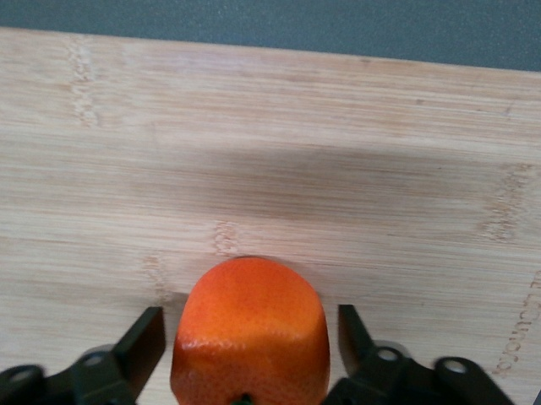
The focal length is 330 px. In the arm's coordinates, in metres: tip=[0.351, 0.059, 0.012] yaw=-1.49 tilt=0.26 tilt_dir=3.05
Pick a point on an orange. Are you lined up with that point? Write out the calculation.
Orange: at (252, 339)
Spot straight below the gripper: (253, 322)
Gap right in the image ≈ 0.004 m
Gap up in the image ≈ 0.030 m, ignoring height (the point only appears below the landing spot because of the viewpoint)
Image right, in the arm's axes = (cos(yaw), sin(yaw)) = (cos(-1.49), sin(-1.49)) = (0.081, -0.997)
Image up, in the arm's axes = (-sin(yaw), cos(yaw)) = (0.997, 0.081)
Move = gap right × image right + gap up × image up = 0.004 × (0.081, -0.997) + 0.030 × (0.997, 0.081) = (0.030, -0.002) m
New position = tip + move = (0.351, 0.059) + (0.030, -0.002) = (0.381, 0.057) m
Length of the move = √(0.030² + (-0.002)²) = 0.030 m
Lined up (within 0.02 m)? 0.030 ≥ 0.02, so no
